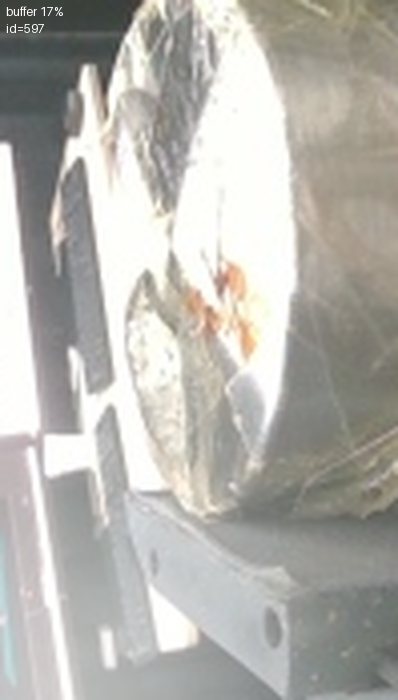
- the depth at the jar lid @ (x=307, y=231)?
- 2.6 inches
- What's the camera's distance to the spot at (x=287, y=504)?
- 3.3 inches
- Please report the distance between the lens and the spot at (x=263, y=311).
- 2.8 inches
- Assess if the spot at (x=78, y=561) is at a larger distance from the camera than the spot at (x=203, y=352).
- Yep
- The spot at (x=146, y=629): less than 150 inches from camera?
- Yep
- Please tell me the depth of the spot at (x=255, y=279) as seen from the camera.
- 2.9 inches
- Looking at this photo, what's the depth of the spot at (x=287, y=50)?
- 2.8 inches
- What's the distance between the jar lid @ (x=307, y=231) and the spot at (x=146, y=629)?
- 62.8 inches
